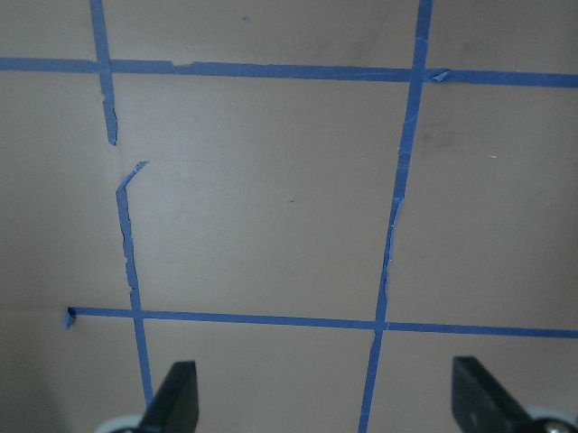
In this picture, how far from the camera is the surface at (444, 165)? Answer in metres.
Maybe 0.351 metres.
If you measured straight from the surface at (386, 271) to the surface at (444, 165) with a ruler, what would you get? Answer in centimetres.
Looks like 11.1 centimetres.
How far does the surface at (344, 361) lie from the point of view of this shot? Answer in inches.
Somewhere near 17.4 inches.
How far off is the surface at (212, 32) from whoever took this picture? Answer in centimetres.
31.5 centimetres, roughly.
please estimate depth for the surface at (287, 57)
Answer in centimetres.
32.0 centimetres from the camera.
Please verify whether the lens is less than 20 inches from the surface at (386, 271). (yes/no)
yes
